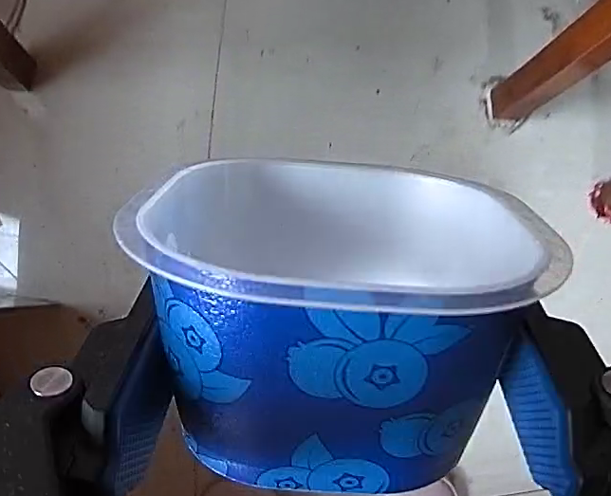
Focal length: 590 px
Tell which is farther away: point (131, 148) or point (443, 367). point (131, 148)
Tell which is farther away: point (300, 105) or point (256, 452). point (300, 105)
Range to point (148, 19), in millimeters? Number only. 736
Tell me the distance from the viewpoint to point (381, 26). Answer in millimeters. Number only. 772
